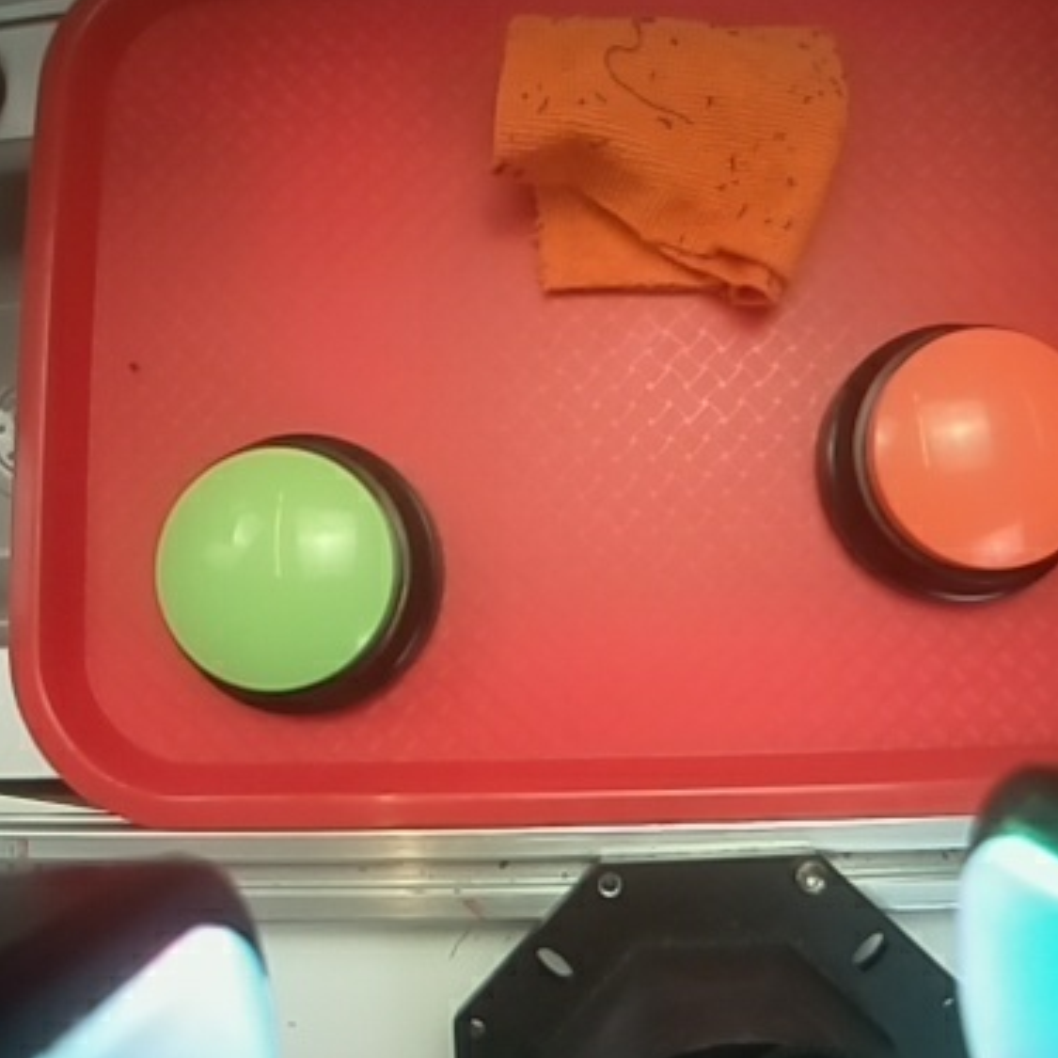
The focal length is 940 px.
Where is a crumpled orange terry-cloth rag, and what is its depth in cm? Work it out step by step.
Pixel: (675, 156)
Edges: (495, 148), (833, 170)
Apparent span = sqrt((833 - 495)**2 + (170 - 148)**2) = 339 px
True span ~ 10.0 cm
Distance = focal length * true span / apparent span = 940 * 10.0 / 339 = 27.7 cm
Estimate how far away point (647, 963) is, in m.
0.255
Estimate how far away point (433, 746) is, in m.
0.288
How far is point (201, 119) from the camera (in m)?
0.302
